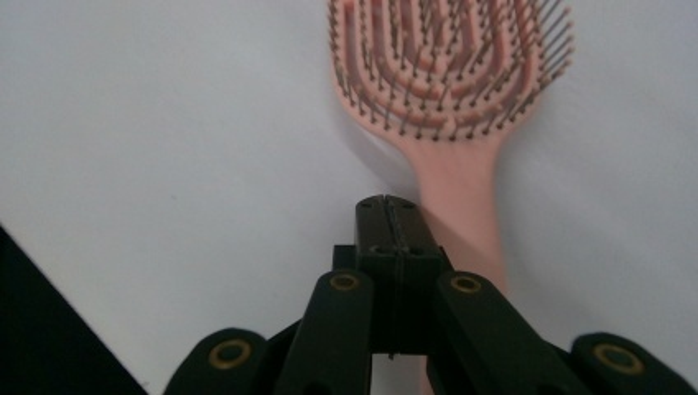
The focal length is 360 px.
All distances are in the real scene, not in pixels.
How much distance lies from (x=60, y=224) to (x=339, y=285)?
12.0 centimetres

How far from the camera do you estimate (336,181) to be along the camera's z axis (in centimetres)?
12.3

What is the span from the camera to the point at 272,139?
0.127 meters

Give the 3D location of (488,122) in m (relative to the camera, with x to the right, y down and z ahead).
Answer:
(0.040, -0.022, 0.103)

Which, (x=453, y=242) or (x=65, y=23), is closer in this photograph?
(x=453, y=242)

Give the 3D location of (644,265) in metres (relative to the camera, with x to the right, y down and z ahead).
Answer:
(0.093, 0.022, 0.112)

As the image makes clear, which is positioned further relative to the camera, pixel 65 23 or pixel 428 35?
pixel 65 23

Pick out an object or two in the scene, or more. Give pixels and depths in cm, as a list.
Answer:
- hairbrush (448,74): 10.9 cm

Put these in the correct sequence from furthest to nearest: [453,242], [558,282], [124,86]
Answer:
[124,86] → [558,282] → [453,242]

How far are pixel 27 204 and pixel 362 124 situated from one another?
0.422 feet

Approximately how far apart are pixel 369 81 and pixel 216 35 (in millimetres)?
65

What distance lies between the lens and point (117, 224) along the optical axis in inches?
5.05

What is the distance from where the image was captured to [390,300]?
0.074 m

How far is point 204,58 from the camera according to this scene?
13.4cm

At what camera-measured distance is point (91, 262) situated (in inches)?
5.01

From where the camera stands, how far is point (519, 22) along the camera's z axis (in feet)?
0.383

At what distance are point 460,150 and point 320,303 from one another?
0.062 meters

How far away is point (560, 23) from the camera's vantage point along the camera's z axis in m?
0.124
